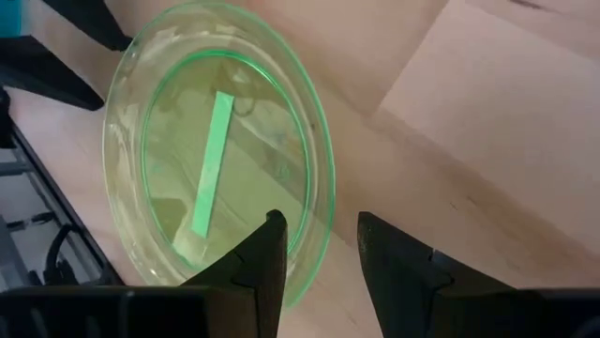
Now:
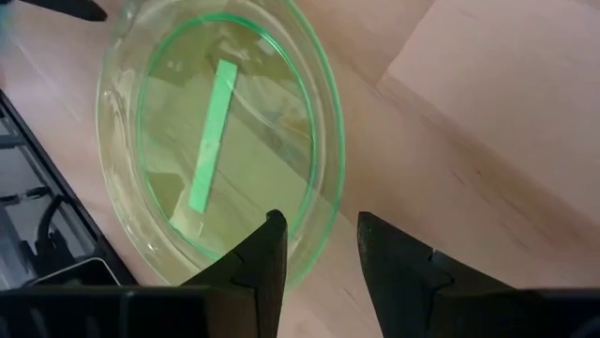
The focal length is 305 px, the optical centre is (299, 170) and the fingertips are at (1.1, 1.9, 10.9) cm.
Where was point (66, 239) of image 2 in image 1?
[72, 268]
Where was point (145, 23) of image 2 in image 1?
[150, 60]
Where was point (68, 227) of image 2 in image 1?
[75, 256]
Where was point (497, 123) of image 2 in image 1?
[489, 154]
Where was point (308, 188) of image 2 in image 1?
[304, 212]
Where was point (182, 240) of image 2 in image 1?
[184, 264]
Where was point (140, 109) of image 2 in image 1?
[143, 139]
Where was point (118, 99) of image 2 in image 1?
[123, 131]
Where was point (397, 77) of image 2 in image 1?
[391, 110]
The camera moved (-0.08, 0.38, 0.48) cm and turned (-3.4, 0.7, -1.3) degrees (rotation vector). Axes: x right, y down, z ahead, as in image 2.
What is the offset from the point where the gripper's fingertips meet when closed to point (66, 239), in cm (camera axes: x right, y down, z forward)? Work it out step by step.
Match in image 1: (72, 268)
Lens distortion: small
Corrected for the turn = (72, 268) rotated by (3.4, -0.7, 1.3) degrees = (68, 244)
Shift in y = 244 - 239 = 5 px, too small to triangulate
Depth ~ 23.2 cm
Right of the camera ~ -18.0 cm
Down from the camera ~ 5.3 cm
Offset = (right, down, depth) - fingertips = (-18.0, 5.3, 23.2) - (1.1, 1.9, 10.9) = (-19.1, 3.4, 12.3) cm
Between the fingers? no
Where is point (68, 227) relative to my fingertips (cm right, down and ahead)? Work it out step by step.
Match in image 1: (75, 256)
Lens distortion: small
Corrected for the turn = (75, 256) rotated by (3.4, -0.7, 1.3) degrees = (71, 232)
Shift in y = 232 - 227 = 5 px, too small to triangulate
Depth ~ 23.6 cm
Right of the camera ~ -18.1 cm
Down from the camera ~ 4.5 cm
Offset = (right, down, depth) - fingertips = (-18.1, 4.5, 23.6) - (1.1, 1.9, 10.9) = (-19.2, 2.6, 12.7) cm
Between the fingers? no
